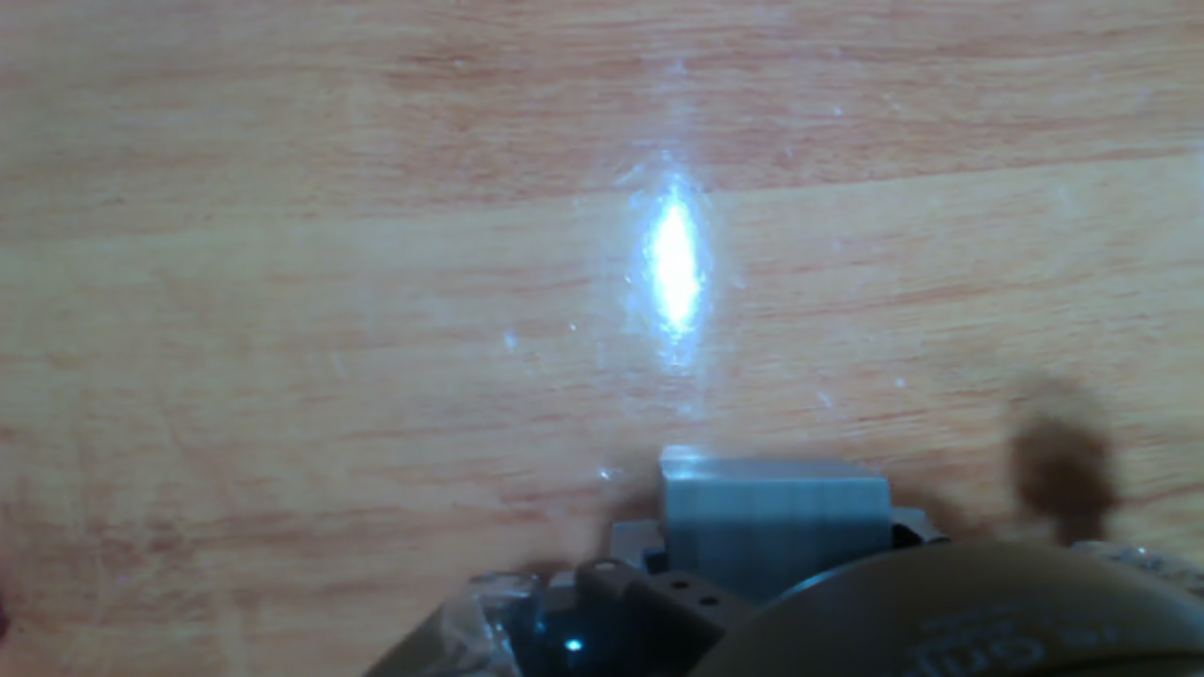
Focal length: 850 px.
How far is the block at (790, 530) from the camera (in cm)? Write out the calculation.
Real size: about 4.7 cm
Edge pixels: (664, 518), (887, 540)
Apparent size = sqrt((887 - 664)^2 + (540 - 518)^2) = 224 px
Depth = focal length * real size / apparent size = 850 * 4.7 / 224 = 17.8 cm
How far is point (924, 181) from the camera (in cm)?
23.5
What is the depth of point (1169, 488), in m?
0.23
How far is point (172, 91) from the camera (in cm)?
24.7
